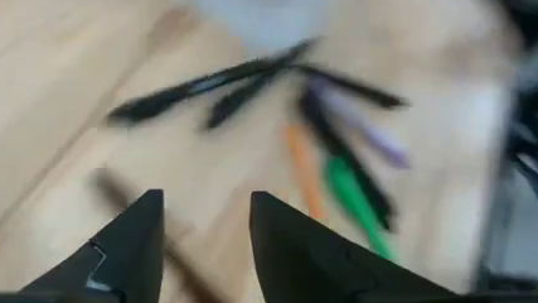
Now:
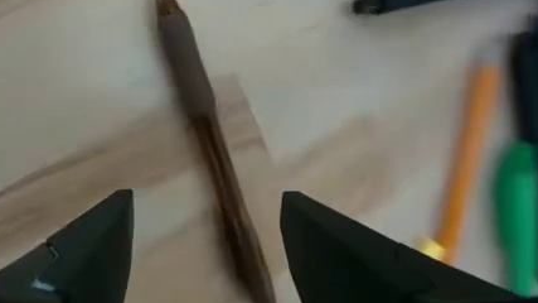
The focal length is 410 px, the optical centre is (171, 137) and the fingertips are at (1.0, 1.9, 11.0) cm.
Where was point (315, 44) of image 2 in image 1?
[192, 156]
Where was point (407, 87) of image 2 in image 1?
[252, 156]
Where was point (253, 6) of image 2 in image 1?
[150, 152]
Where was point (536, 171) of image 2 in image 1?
[350, 169]
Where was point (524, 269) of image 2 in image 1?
[371, 226]
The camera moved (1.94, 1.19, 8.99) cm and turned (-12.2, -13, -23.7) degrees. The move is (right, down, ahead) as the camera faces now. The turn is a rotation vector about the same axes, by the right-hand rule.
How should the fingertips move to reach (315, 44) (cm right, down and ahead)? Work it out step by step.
Match in image 1: (192, 156)
Lens distortion: small
Corrected for the turn = (192, 156) rotated by (12.2, 13, 23.7) degrees = (295, 96)
Shift in y = 96 - 44 = 52 px
Pixels from centre = 96 - 137 = -41 px
Depth = (focal length × move down - pixels from centre × move ahead) / shift = (410 × 1.19 - (-41) × 8.99) / 52 = (487.9 - (-368.59)) / 52 = 856.49 / 52 = 16.5 cm
Right of the camera = (x - centre x) × depth / focal length = (315 - 171) × 16.5 / 410 = 5.8 cm
Down from the camera = (y - centre y) × depth / focal length = (44 - 137) × 16.5 / 410 = -3.7 cm
Offset = (right, down, depth) - fingertips = (5.8, -3.7, 16.5) - (1.0, 1.9, 11.0) = (4.8, -5.6, 5.5) cm
If I closed now, would that point be between the fingertips? no
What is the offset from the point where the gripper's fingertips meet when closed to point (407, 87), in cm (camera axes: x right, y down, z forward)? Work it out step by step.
Match in image 1: (252, 156)
Lens distortion: small
Corrected for the turn = (252, 156) rotated by (12.2, 13, 23.7) degrees = (356, 122)
Shift in x = 356 - 407 = -51 px
Pixels from centre = 356 - 171 = 185 px
Depth = (focal length × move right - pixels from centre × move ahead) / shift = (410 × 1.94 - 185 × 8.99) / (-51) = (795.4 - 1663.15) / (-51) = -867.75 / (-51) = 17.0 cm
Right of the camera = (x - centre x) × depth / focal length = (407 - 171) × 17.0 / 410 = 9.8 cm
Down from the camera = (y - centre y) × depth / focal length = (87 - 137) × 17.0 / 410 = -2.1 cm
Offset = (right, down, depth) - fingertips = (9.8, -2.1, 17.0) - (1.0, 1.9, 11.0) = (8.8, -4.0, 6.0) cm
If I closed now, would that point be between the fingertips? no
